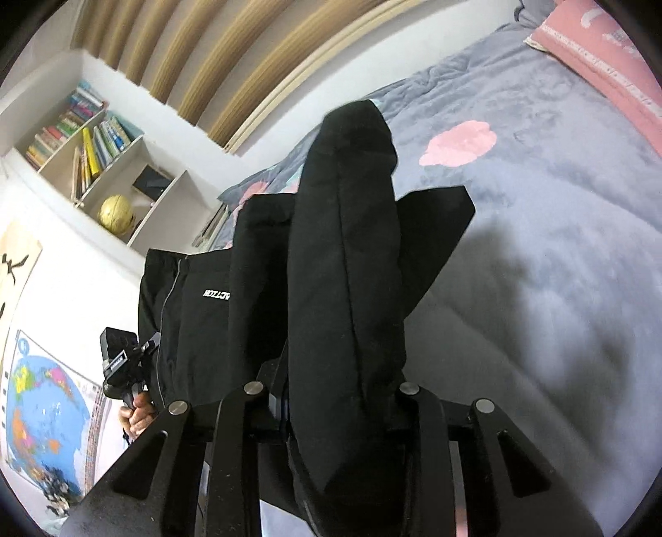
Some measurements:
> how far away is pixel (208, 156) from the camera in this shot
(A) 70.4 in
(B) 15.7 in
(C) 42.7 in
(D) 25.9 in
C
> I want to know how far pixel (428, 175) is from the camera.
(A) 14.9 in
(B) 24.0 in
A
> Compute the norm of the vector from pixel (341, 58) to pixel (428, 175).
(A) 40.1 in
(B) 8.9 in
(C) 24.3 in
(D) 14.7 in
C
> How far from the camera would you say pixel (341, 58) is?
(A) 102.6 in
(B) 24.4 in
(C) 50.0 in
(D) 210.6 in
B
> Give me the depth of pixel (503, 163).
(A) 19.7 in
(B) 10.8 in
B
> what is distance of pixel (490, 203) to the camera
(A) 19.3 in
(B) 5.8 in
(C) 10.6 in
C
